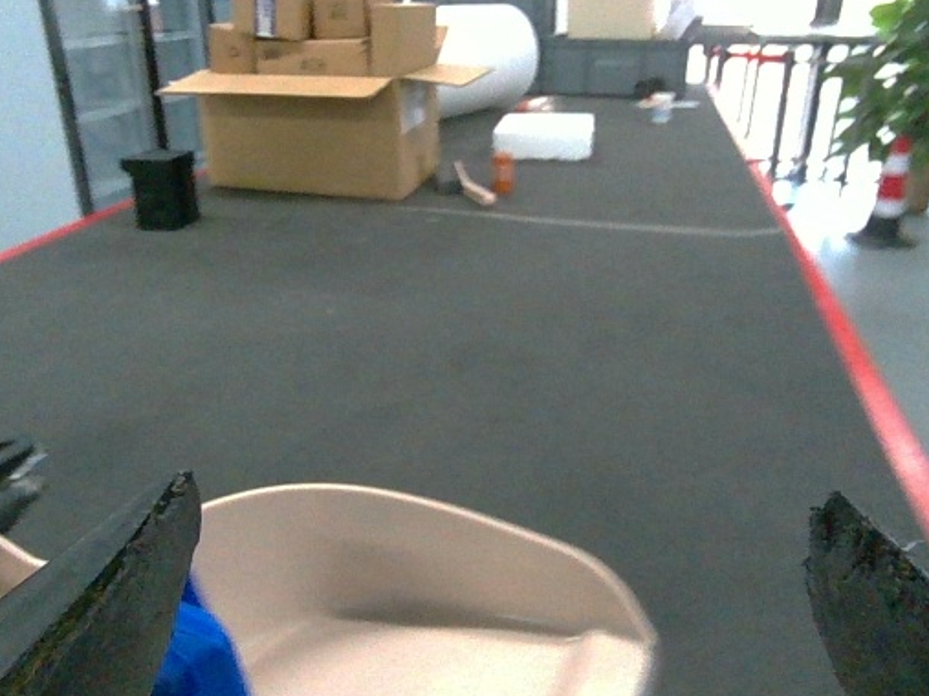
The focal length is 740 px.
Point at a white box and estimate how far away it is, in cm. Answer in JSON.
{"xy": [528, 136], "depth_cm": 186.9}
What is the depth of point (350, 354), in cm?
89.0
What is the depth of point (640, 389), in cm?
81.2
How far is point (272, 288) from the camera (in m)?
1.09
